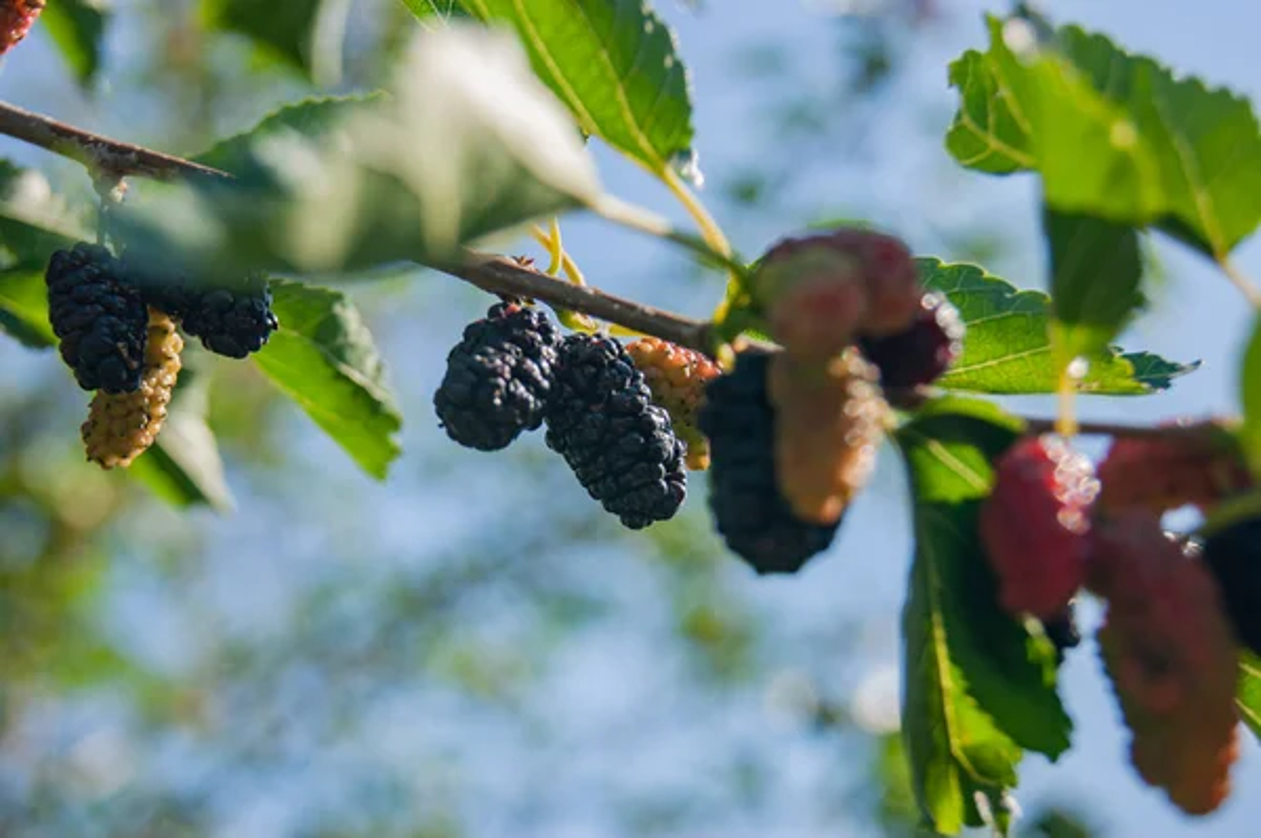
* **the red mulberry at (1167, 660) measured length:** 30 millimeters
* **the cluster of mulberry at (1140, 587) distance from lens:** 202 millimeters
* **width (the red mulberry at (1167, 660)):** 12 millimeters
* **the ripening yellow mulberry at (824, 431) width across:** 10 millimeters
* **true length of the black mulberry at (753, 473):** 21 millimeters
